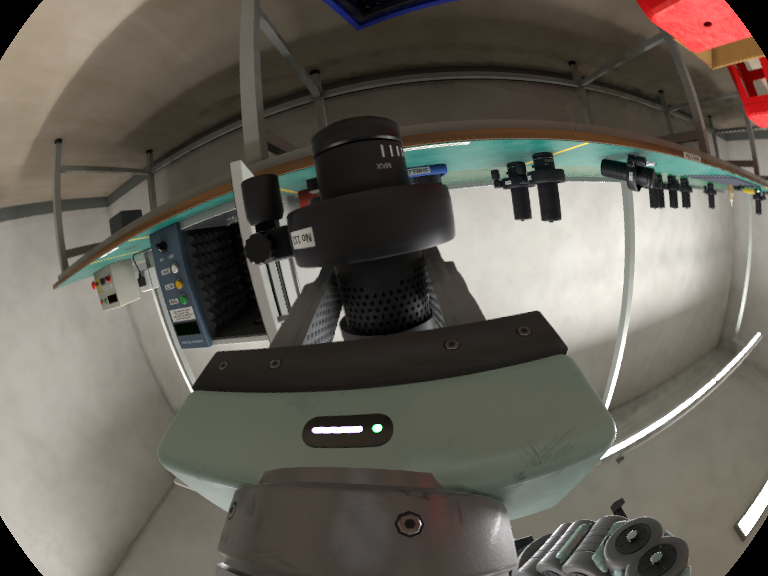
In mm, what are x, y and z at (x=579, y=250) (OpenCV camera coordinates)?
(1246, -239, 1391)

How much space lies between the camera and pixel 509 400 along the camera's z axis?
0.155ft

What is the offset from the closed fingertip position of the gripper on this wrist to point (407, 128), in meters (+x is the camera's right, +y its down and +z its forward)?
(0.045, -0.281, 0.253)

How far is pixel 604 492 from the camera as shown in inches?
40.42

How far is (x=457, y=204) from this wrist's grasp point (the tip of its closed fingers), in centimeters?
132.9

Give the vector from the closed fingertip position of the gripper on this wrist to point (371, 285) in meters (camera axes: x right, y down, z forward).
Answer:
(-0.005, 0.013, -0.044)

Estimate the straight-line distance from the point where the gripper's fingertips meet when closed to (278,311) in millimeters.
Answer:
235

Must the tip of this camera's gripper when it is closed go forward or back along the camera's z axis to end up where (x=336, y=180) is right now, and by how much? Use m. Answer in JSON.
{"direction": "back", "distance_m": 0.056}

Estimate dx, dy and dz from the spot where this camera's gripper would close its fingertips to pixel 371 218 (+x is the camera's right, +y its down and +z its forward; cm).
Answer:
(-0.4, -1.5, -7.5)

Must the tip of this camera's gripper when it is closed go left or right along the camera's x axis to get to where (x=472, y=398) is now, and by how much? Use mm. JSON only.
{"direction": "right", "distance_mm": 19}

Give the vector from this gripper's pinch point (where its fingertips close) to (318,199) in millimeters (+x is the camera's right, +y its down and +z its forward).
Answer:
(-131, -164, 328)

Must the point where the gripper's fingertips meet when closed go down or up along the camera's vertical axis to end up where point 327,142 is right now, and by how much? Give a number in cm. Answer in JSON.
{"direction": "up", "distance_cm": 6.1}

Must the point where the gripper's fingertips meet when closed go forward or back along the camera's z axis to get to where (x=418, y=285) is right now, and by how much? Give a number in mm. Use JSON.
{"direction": "back", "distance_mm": 34}

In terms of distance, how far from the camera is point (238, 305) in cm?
76.1

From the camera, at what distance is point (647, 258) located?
53.41 inches

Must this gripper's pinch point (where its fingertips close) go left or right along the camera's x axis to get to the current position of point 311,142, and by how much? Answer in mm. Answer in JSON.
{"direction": "left", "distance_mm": 40}

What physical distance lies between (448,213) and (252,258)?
0.361ft

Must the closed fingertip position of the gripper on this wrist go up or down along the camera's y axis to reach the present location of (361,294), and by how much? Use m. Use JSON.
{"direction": "down", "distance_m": 0.018}

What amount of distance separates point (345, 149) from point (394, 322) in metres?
0.095

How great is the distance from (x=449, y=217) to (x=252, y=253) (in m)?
0.110
